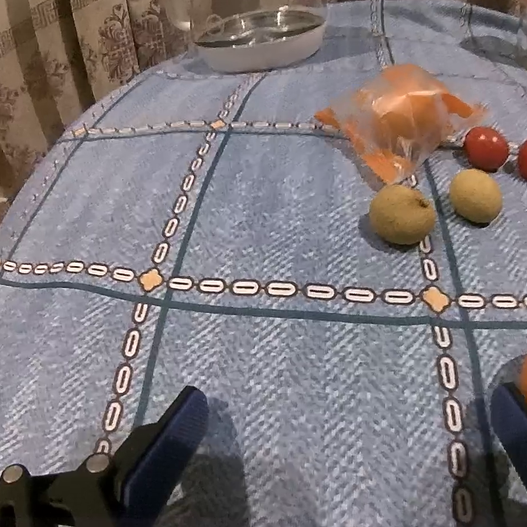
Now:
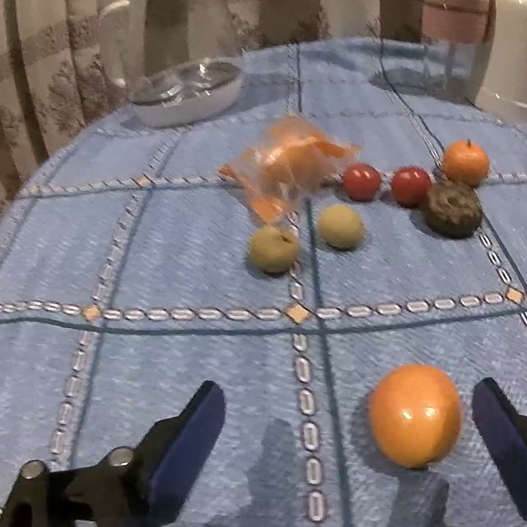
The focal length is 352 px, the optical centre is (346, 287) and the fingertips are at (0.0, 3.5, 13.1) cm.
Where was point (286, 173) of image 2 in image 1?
[409, 127]
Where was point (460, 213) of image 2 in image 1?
out of view
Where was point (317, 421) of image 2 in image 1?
[466, 440]
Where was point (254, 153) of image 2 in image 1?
[367, 98]
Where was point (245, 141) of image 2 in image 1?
[340, 89]
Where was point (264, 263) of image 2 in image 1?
[392, 230]
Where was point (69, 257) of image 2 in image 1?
[121, 207]
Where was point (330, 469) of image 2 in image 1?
[482, 502]
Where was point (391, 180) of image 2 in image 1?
[517, 151]
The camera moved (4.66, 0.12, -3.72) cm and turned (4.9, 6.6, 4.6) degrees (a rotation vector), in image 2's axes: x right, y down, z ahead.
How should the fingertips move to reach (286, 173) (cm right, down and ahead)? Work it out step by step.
In image 1: (409, 127)
Lens distortion: too large to triangulate
Estimated depth: about 22.5 cm
Right of the camera: about -4.1 cm
Down from the camera: about -7.6 cm
Offset = (right, down, depth) - fingertips = (-4.1, -7.6, 22.5) - (0.0, 3.5, 13.1) = (-4.1, -11.1, 9.4) cm
Is that point where the fingertips would close? no
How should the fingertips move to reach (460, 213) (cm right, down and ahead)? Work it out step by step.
In image 1: out of view, so can't triangulate
Estimated depth: about 21.8 cm
Right of the camera: about 7.4 cm
Down from the camera: about -4.8 cm
Offset = (right, down, depth) - fingertips = (7.4, -4.8, 21.8) - (0.0, 3.5, 13.1) = (7.4, -8.3, 8.7) cm
Is that point where the fingertips would close? no
